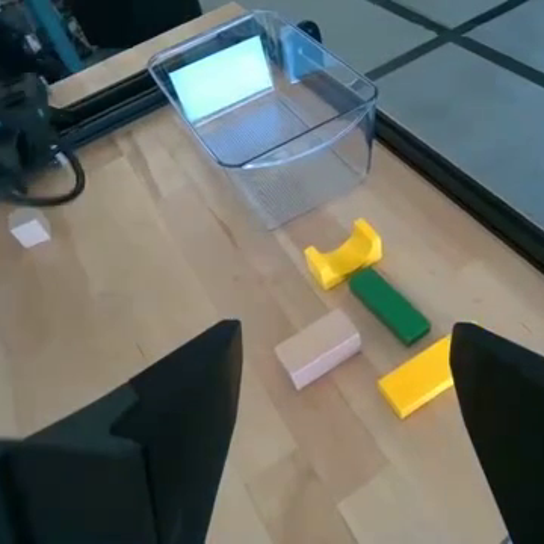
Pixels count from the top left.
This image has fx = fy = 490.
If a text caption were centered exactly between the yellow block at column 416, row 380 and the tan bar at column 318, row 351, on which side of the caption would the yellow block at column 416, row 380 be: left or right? Right.
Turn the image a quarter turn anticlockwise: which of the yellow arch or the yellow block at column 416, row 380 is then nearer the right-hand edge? The yellow block.
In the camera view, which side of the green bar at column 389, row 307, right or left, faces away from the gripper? Right.
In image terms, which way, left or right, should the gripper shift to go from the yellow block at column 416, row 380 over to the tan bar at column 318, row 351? Left.
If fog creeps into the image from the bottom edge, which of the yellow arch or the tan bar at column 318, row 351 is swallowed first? The tan bar.
